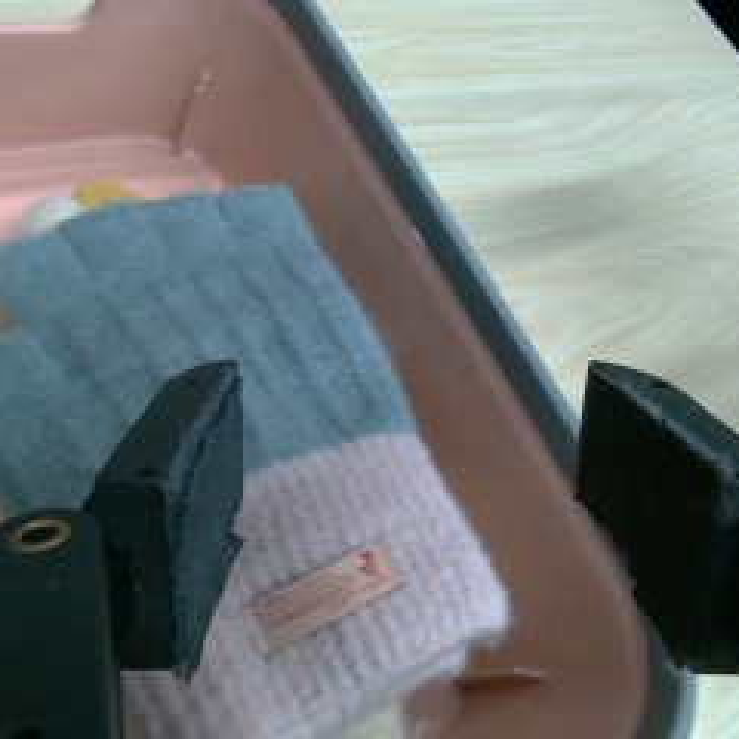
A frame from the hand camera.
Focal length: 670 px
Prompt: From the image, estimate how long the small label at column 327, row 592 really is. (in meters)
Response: The overall length of the small label at column 327, row 592 works out to 0.031 meters.

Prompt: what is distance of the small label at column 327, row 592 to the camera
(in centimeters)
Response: Relative to the camera, the small label at column 327, row 592 sits at a depth of 13.2 centimeters.

